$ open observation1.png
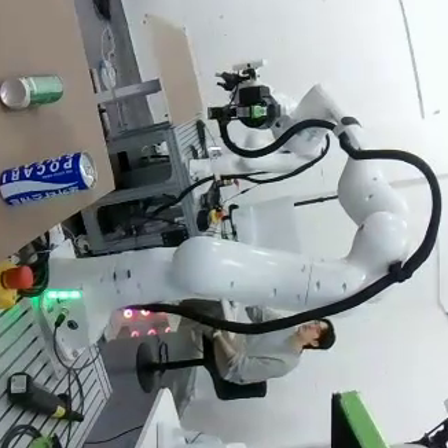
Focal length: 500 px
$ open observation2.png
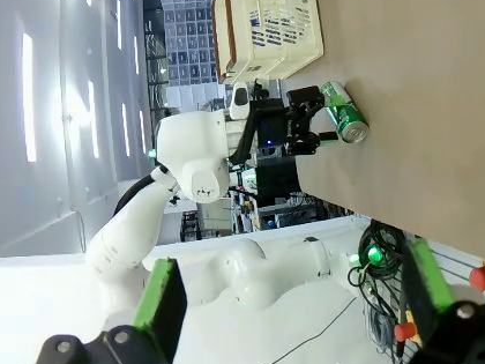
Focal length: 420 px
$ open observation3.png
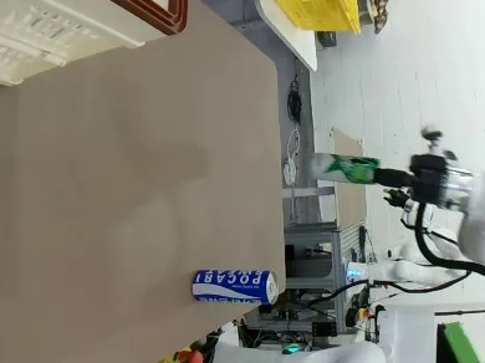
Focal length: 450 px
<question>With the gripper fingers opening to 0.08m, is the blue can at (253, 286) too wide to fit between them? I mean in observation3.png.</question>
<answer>No.</answer>
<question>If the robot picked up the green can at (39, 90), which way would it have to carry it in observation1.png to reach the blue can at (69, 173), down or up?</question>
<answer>Down.</answer>
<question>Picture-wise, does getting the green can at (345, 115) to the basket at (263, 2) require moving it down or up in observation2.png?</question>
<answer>Up.</answer>
